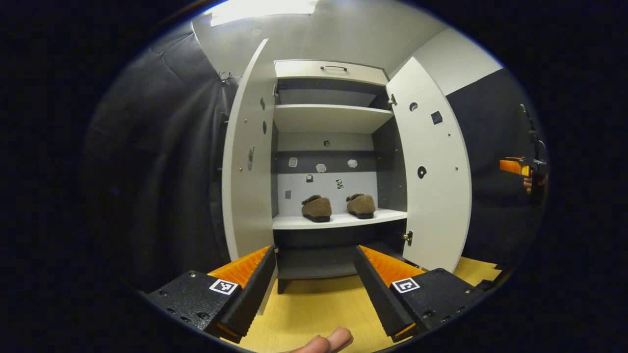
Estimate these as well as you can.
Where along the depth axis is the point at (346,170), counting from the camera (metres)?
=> About 0.737 metres.
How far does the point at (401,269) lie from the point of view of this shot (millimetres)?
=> About 85 millimetres.
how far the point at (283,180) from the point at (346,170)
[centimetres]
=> About 30.3 centimetres.
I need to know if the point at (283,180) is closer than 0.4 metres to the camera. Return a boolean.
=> False
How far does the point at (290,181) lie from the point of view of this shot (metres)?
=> About 0.727 metres.
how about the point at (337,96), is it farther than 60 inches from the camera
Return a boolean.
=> False
